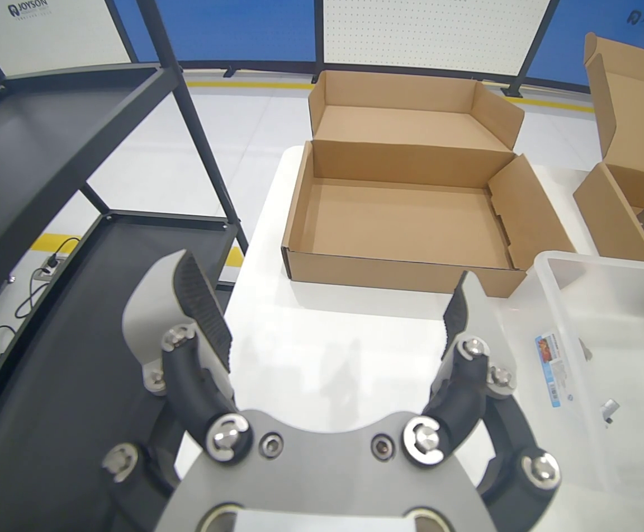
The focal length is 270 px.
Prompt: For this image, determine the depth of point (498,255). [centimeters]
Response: 36.9 centimeters.

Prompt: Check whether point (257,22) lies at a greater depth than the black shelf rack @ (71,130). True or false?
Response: True.

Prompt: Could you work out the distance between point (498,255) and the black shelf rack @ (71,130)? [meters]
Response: 0.594 meters.

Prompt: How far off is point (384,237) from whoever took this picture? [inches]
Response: 15.1 inches.

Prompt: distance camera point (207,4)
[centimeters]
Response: 150.6 centimeters.

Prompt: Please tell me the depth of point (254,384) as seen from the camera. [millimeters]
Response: 277 millimeters.

